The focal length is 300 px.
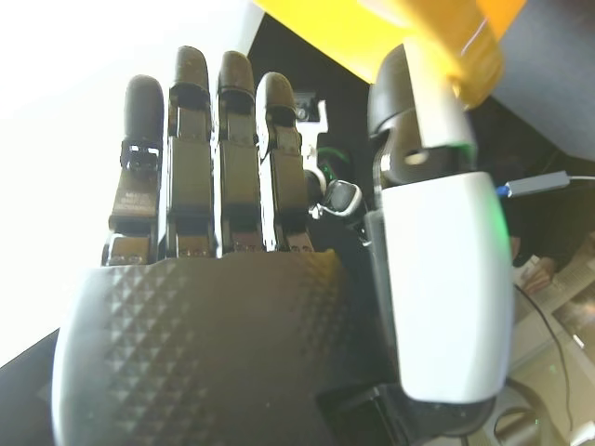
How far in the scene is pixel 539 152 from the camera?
2.863 feet
